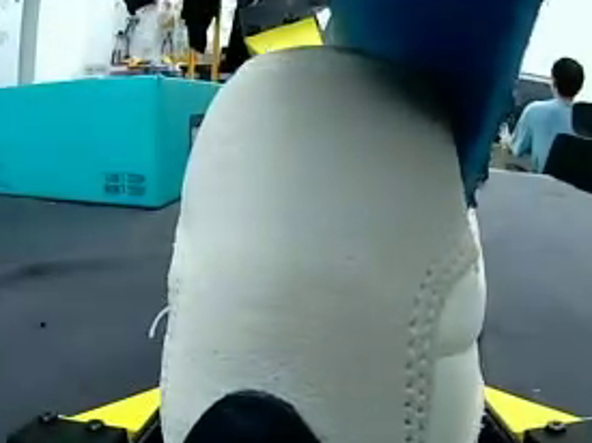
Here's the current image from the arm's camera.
From pixel <22, 222>, how far is pixel <580, 321> (centimetres)? Answer in a sentence. That's roughly 48.0 cm.
Is pixel <128, 84> nearer the camera than pixel <483, 213> is? Yes or no? Yes.
Which of pixel <283, 216> and pixel <22, 222> is the camera farther from? Answer in a sentence. I think pixel <22, 222>.
Which of these two is further from the camera: pixel <580, 321>, pixel <13, 343>? Tell me briefly. pixel <580, 321>
What distance separates pixel <274, 248> from the camera (centimetres)? Answer in a sentence. It's roughly 6.6 cm from the lens.
So how far is pixel <13, 343> from pixel <128, 84> (centimetres)? Tell me briefly. Looks like 32.0 cm.
